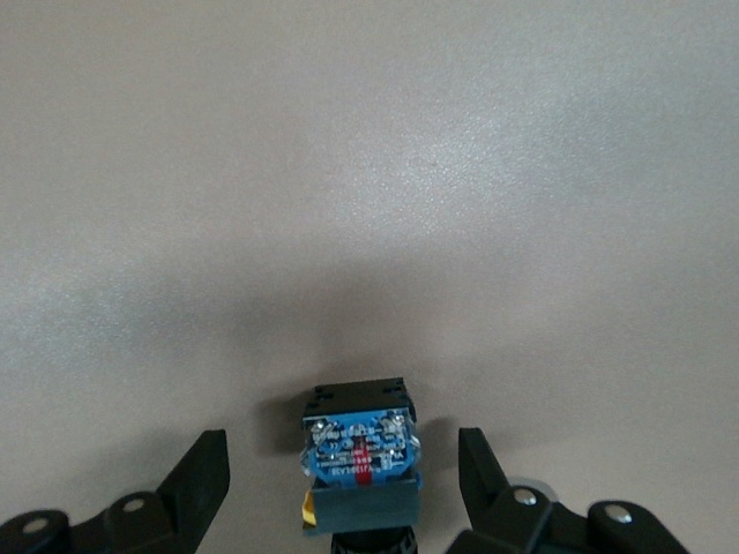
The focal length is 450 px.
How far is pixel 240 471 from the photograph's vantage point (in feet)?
0.537

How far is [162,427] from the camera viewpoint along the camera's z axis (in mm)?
162

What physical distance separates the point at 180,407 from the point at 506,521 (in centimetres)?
11.8

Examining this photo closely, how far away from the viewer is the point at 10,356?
160 millimetres

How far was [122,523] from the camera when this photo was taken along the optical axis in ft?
0.330

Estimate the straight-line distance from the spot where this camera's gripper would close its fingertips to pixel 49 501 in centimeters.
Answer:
11.2

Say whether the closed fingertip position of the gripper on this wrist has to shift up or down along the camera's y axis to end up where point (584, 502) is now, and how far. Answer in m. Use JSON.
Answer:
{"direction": "down", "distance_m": 0.023}

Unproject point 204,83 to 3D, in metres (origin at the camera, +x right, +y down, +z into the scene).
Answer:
(-0.056, -0.066, 0.149)

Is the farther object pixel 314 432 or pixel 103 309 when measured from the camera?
pixel 103 309

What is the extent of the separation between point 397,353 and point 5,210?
146 mm

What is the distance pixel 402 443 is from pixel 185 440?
83mm

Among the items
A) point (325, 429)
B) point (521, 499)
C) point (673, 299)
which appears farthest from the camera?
point (673, 299)

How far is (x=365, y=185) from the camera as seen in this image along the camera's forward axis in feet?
0.501

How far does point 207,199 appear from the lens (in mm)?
153

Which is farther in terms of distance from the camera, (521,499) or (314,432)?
(314,432)

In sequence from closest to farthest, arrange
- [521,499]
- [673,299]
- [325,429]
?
[521,499] → [325,429] → [673,299]

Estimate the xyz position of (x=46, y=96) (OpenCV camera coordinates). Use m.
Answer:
(-0.110, -0.062, 0.150)

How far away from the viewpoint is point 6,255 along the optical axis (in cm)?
15.6

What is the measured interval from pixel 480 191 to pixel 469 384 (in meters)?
0.068

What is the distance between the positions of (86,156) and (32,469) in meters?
0.117

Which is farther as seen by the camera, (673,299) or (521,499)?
(673,299)

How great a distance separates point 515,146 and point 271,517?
0.525 feet

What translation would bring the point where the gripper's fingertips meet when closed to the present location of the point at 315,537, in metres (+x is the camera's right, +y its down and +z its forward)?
(-0.010, 0.037, 0.003)

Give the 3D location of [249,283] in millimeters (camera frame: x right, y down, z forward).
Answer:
(-43, 2, 156)

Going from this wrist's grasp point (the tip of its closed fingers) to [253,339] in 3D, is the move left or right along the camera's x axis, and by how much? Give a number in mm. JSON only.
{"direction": "left", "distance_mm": 31}

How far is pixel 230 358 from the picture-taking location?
159 millimetres

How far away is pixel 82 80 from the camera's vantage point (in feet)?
0.490
